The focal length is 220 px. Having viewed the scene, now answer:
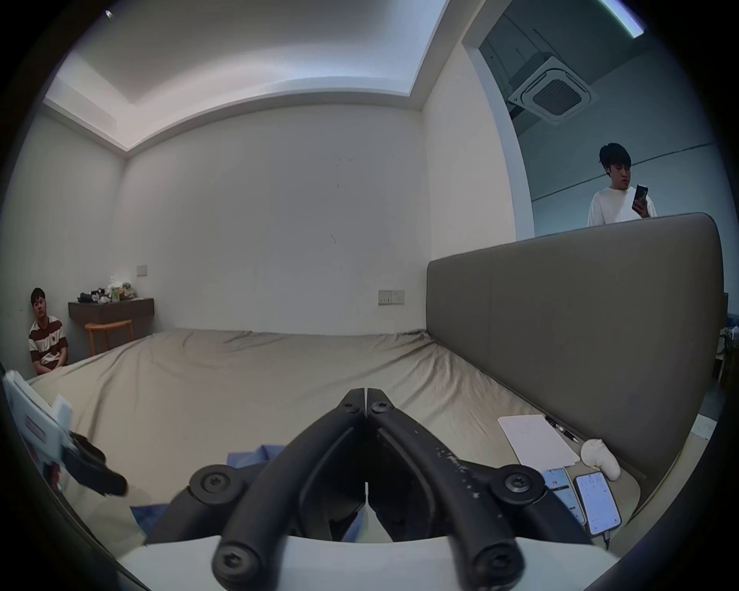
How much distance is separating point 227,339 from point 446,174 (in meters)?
1.719

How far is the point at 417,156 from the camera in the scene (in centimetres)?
144.6

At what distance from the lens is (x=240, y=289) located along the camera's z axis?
1377 mm

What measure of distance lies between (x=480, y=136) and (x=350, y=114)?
1159 millimetres

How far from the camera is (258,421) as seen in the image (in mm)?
471

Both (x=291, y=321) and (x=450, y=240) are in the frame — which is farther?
(x=291, y=321)

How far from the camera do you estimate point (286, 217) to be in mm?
1381

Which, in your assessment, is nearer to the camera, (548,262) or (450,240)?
(548,262)

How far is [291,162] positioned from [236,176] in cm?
45.3

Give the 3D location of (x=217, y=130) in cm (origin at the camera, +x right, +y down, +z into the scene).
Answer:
(-135.2, -147.3, 124.8)

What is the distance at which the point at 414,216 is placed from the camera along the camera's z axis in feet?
4.826

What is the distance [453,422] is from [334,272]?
1.166m

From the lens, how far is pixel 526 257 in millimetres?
545

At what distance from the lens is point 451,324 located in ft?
3.529

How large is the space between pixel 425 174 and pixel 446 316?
3.558 ft

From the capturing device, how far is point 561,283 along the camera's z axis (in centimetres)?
41.8

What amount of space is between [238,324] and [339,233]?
0.971 metres

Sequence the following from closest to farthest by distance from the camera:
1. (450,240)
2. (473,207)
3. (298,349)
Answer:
(473,207) < (298,349) < (450,240)

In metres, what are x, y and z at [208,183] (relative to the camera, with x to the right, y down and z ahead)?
(-1.297, -0.902, 1.284)

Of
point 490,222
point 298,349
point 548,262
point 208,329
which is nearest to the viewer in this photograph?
point 548,262

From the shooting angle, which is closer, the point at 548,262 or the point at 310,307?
the point at 548,262

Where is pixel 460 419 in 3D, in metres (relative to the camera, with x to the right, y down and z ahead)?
(0.245, 0.333, 0.496)

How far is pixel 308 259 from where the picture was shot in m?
1.418
